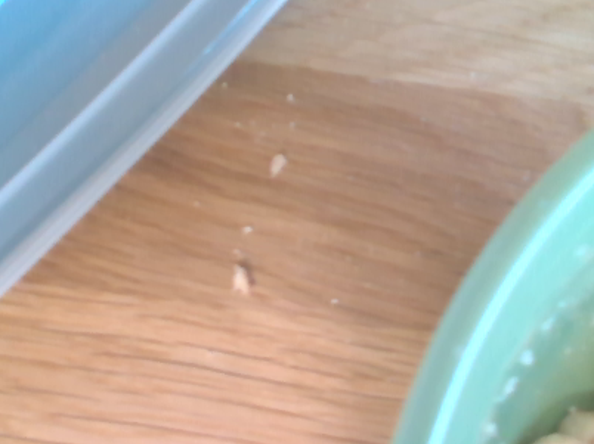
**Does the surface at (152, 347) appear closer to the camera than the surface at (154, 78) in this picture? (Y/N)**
N

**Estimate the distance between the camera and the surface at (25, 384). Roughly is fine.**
Looking through the camera, the surface at (25, 384) is about 154 mm away.

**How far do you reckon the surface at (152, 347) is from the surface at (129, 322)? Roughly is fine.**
Between the surface at (152, 347) and the surface at (129, 322), the distance is 6 mm.

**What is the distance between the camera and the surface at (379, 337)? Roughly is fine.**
The estimated depth of the surface at (379, 337) from the camera is 162 mm.

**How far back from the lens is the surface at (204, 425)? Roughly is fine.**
The surface at (204, 425) is at a depth of 156 mm.

